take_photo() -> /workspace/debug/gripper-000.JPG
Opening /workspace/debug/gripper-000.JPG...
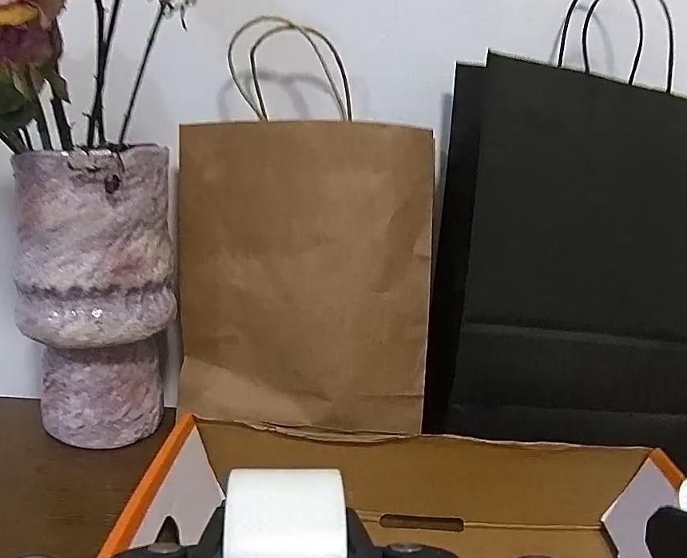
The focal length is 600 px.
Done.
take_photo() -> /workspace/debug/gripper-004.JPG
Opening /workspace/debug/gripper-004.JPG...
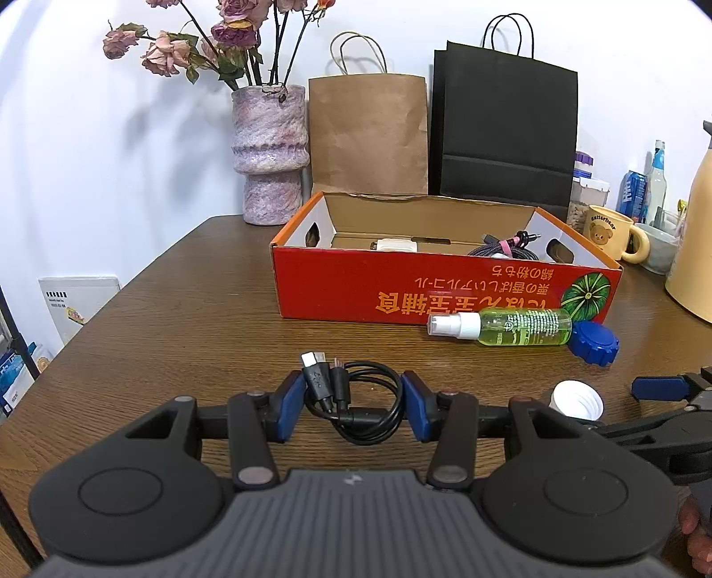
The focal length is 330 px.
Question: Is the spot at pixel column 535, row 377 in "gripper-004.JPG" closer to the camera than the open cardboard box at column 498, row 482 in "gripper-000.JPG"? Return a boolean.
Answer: true

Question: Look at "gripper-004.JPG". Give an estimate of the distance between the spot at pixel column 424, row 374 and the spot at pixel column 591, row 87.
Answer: 0.736 m

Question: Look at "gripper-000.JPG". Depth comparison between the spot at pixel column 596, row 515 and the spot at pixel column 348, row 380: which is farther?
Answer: the spot at pixel column 348, row 380

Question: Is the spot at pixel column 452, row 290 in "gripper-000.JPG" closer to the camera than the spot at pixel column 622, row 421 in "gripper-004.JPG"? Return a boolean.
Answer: false

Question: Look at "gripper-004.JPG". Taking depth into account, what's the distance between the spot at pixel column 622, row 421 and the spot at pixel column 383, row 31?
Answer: 0.672 m

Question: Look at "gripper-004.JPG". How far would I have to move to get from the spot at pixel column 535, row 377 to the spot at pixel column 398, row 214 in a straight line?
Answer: 0.311 m

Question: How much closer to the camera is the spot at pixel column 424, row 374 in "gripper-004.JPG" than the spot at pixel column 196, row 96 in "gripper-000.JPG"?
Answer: 0.262 m

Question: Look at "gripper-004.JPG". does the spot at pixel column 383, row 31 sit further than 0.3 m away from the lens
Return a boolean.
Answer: true

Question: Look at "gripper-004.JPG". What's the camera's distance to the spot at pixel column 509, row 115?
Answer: 0.444 m

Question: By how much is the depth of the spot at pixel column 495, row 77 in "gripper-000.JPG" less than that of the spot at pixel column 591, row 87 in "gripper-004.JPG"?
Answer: 0.073 m

